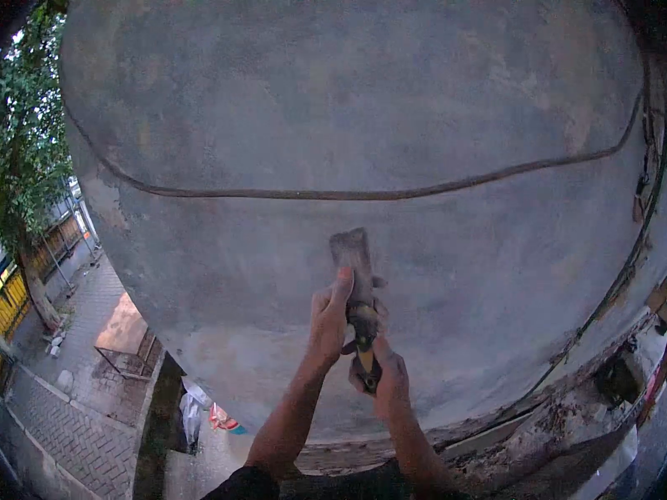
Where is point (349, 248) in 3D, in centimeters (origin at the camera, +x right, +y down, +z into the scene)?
(1.8, -0.2, 28.9)

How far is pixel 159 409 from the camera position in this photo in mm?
1686

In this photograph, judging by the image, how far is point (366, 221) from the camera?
0.303 m

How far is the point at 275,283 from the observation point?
0.347 meters

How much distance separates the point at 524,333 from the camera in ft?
1.713

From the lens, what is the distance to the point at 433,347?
48.0 cm

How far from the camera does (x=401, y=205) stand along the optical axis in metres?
0.297

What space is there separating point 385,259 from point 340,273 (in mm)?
81

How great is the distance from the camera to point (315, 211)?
0.291m

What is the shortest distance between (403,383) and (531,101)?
1.281ft

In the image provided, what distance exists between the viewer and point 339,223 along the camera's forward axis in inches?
11.86

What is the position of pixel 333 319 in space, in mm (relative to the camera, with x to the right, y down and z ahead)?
(0, 78, 280)

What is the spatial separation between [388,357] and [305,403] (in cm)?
12.6

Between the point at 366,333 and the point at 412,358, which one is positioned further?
the point at 412,358

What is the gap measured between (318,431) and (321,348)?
34.08 inches

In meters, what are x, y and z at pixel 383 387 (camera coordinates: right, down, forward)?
(0.057, 0.158, 0.262)

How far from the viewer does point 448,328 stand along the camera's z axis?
1.471 ft

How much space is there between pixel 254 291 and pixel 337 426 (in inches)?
31.84

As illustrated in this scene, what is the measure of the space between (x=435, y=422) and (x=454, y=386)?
39.6 centimetres
